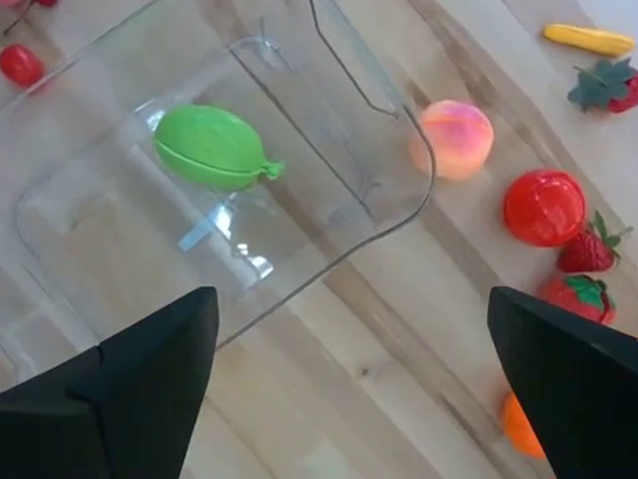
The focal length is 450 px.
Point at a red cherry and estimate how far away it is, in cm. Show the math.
Pixel: (21, 66)
Edges: (8, 78), (33, 53)
Size in the image = √((33 - 8)² + (78 - 53)²) = 35 px
Real size ≈ 2.3 cm
Depth = focal length × real size / size in the image = 450 × 2.3 / 35 = 29.6 cm
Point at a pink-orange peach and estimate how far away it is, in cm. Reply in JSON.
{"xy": [455, 125], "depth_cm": 28.5}
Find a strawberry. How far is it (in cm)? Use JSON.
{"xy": [590, 253], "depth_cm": 31.3}
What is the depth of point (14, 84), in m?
0.31
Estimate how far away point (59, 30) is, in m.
0.31
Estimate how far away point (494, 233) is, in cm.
33.4
